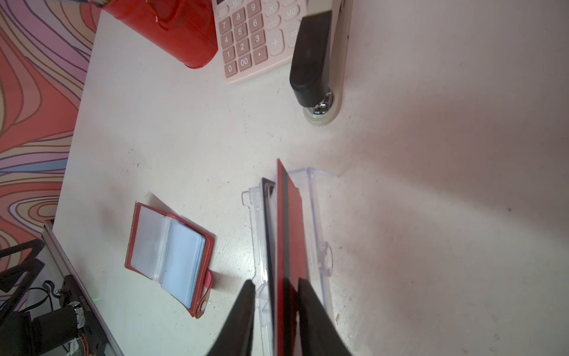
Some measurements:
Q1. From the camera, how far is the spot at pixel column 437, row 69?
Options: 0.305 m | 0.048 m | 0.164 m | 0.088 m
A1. 0.164 m

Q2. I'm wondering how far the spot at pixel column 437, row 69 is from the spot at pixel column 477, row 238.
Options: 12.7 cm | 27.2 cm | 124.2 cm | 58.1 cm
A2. 12.7 cm

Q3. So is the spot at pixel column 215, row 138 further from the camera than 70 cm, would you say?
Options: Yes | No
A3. No

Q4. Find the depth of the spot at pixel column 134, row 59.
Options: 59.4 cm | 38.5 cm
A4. 38.5 cm

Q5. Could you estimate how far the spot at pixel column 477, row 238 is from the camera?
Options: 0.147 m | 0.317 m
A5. 0.147 m

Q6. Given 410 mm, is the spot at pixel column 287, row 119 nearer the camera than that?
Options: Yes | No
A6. Yes

